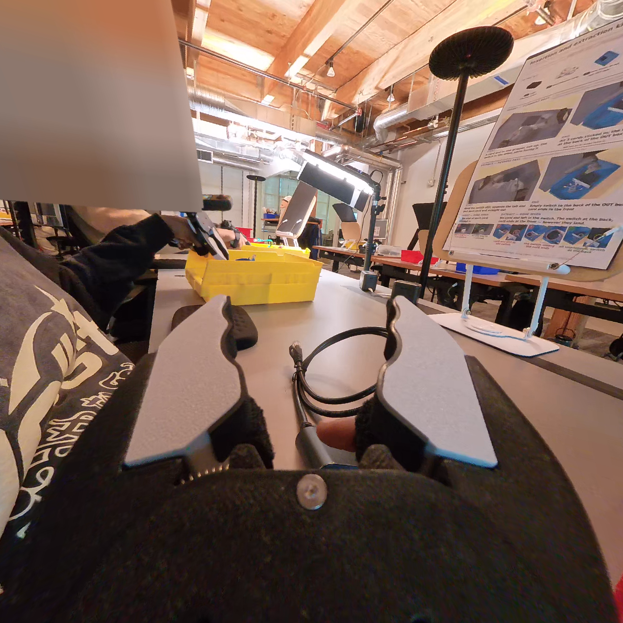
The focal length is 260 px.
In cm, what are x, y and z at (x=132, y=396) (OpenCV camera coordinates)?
(-5.0, 2.4, 7.3)

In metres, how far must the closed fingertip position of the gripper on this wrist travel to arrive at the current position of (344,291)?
0.709

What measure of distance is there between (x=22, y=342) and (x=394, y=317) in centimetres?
25.9

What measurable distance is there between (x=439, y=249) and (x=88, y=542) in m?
0.718

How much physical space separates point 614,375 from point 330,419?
19.99 inches

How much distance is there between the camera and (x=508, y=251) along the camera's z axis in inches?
20.17

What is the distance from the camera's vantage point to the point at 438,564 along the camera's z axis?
4.1 centimetres

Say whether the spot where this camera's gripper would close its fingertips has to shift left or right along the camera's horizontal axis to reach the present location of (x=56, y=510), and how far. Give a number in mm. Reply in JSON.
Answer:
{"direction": "left", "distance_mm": 49}

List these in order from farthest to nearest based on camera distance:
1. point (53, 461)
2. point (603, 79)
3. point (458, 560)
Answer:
point (603, 79) → point (53, 461) → point (458, 560)

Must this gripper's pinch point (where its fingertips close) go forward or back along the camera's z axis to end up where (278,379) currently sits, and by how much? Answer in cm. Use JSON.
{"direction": "forward", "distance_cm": 17.4}

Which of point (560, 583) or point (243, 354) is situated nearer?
point (560, 583)

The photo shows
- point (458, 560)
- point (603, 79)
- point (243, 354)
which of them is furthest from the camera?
point (603, 79)

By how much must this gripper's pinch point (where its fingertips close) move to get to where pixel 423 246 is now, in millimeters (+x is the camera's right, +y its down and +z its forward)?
(957, -546, 2092)

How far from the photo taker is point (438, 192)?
1643mm

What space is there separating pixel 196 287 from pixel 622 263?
2.414 ft

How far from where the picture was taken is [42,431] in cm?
17.8

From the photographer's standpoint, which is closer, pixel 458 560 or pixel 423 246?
pixel 458 560

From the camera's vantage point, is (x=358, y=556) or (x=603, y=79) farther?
(x=603, y=79)

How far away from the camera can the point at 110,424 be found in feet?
0.215

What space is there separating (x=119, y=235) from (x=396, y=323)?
59.5 centimetres

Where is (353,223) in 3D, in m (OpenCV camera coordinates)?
(0.498, -1.035, 3.072)

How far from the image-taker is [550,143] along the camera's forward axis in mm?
490

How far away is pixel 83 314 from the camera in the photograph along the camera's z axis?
0.300m

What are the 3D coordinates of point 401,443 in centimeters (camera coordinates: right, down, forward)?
(2.3, 3.4, 6.8)

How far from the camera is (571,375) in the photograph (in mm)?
413

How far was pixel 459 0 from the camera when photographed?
2.810 metres

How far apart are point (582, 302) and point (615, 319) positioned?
0.257m
